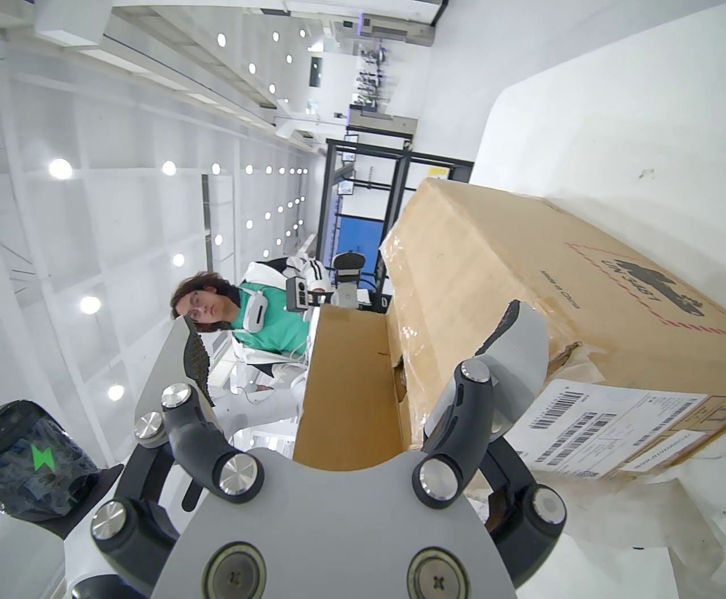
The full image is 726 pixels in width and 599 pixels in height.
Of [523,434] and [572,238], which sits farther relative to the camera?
[572,238]

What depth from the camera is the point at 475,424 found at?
0.07m

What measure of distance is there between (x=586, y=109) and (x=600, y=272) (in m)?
0.26

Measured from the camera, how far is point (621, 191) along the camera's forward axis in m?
0.23

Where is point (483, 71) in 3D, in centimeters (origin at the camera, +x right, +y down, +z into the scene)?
(112.3, -187.3, 212.6)

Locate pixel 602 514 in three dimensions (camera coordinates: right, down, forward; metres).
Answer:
(0.182, 0.156, 0.174)

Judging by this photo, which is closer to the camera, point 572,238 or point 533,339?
point 533,339

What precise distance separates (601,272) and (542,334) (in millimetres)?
131

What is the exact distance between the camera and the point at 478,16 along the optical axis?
7.447 ft

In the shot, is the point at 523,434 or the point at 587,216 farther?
the point at 587,216

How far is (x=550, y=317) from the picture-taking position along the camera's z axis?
0.12m

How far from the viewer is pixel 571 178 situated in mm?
300

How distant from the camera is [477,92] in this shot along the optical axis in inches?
88.09

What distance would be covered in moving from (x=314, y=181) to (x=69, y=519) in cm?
658.1

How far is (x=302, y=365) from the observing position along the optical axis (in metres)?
1.05

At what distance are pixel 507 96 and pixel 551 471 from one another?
56.8 cm

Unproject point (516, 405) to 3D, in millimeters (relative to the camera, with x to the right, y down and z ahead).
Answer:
(50, 33, 80)

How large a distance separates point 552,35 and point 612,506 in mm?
2095

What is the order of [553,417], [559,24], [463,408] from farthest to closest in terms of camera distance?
[559,24], [553,417], [463,408]

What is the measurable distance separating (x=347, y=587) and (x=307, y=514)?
1.6 cm

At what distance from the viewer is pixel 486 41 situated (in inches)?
82.79

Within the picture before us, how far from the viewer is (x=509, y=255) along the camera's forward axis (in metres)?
0.16

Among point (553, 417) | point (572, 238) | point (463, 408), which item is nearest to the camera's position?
point (463, 408)
